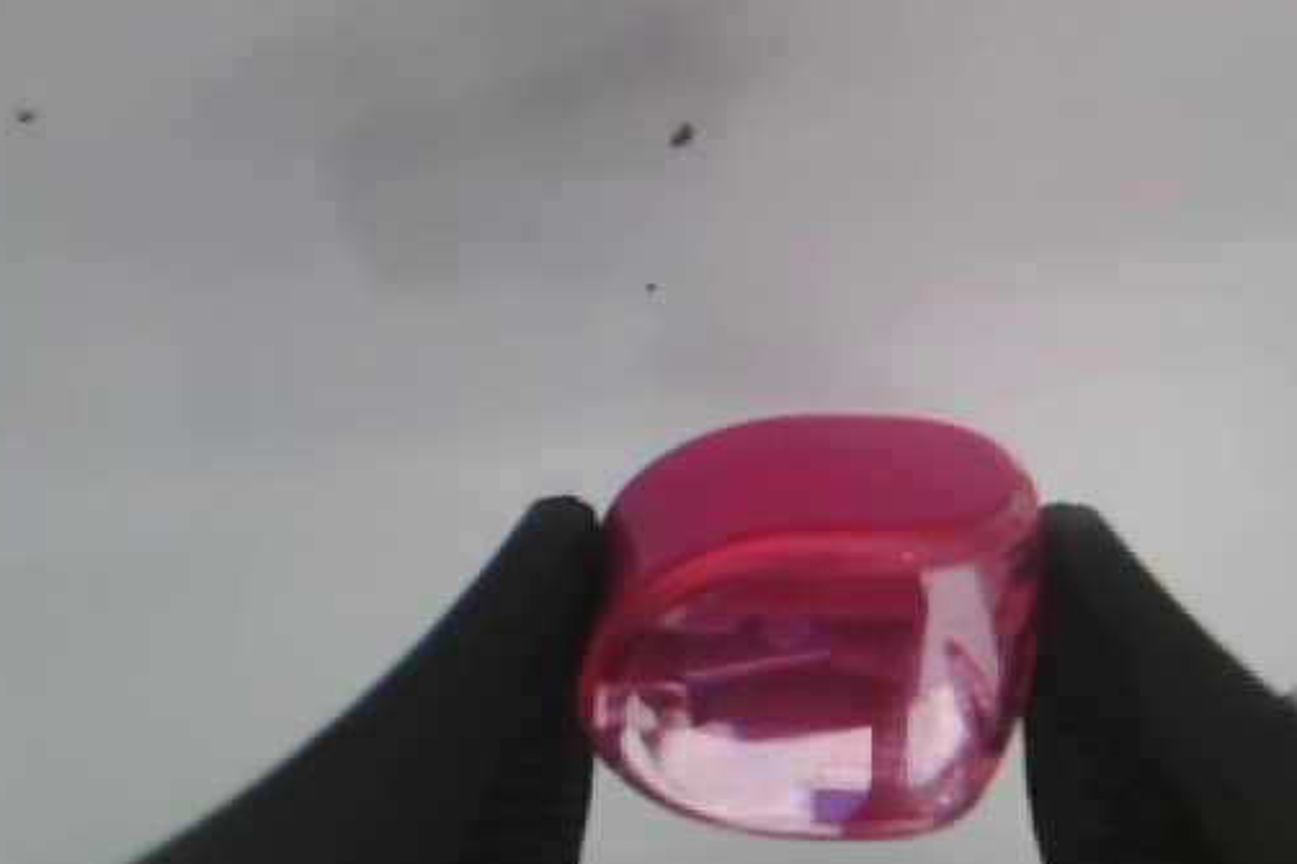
Input: Looking at the red pencil sharpener, how wide is it in millimetres? Tell me briefly.
Output: My estimate is 36 millimetres.
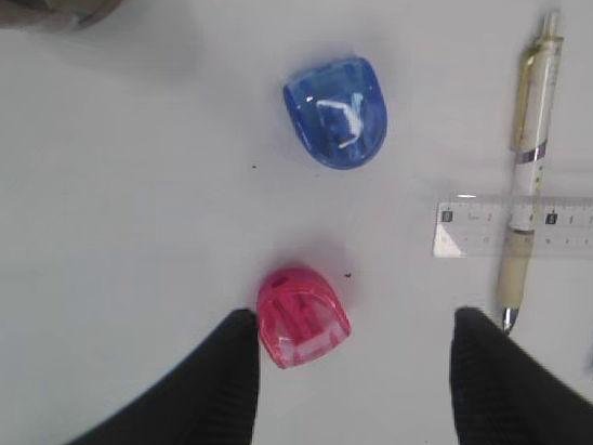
Input: Looking at the blue sharpener @ (338, 110), how wide is it in millimetres? Tell me briefly.
Output: My estimate is 36 millimetres.
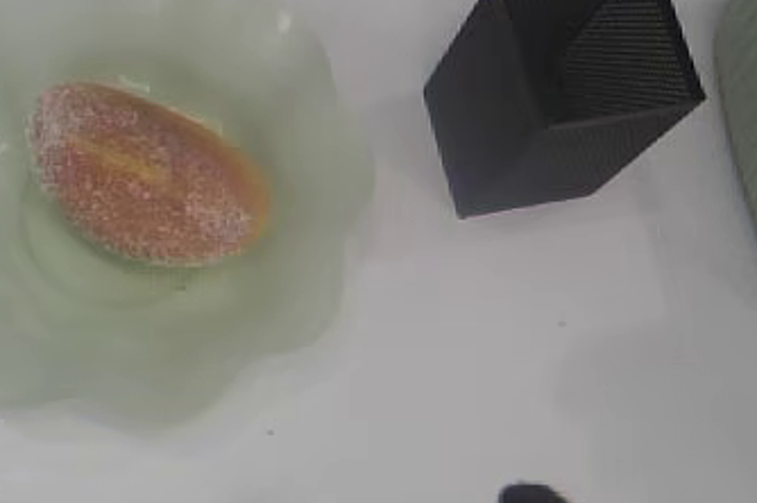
Input: Looking at the bread, how wide is it in millimetres? Tell me briefly.
Output: My estimate is 66 millimetres.
